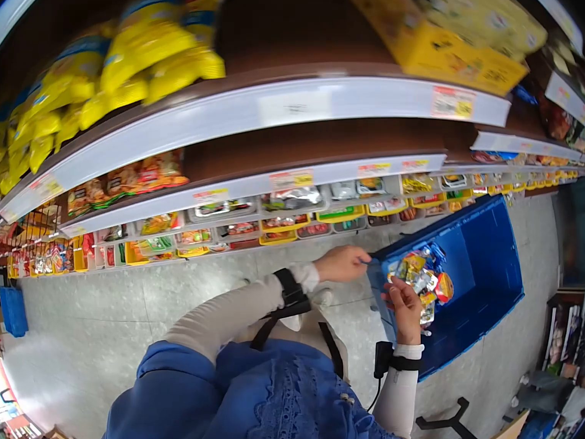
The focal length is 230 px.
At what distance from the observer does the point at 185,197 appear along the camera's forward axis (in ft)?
1.242

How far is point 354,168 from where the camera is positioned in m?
0.390

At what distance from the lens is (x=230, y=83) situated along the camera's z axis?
176 mm

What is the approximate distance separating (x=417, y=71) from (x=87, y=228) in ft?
2.123

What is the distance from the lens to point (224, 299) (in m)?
0.302

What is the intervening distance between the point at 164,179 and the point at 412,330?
20.07 inches

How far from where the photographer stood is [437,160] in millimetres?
393

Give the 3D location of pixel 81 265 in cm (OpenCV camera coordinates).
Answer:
(-138.4, 28.5, 105.2)

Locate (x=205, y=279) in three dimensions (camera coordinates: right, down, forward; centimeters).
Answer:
(-51.8, 35.9, 129.5)

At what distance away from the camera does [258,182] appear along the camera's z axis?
37.9 centimetres

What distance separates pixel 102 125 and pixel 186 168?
21.0 centimetres

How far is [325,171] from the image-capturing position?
390 mm

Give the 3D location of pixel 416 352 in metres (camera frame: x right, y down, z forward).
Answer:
(0.235, 0.243, 0.341)

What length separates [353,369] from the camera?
3.851 feet

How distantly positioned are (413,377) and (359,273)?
24.0cm

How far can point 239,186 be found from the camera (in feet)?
1.245
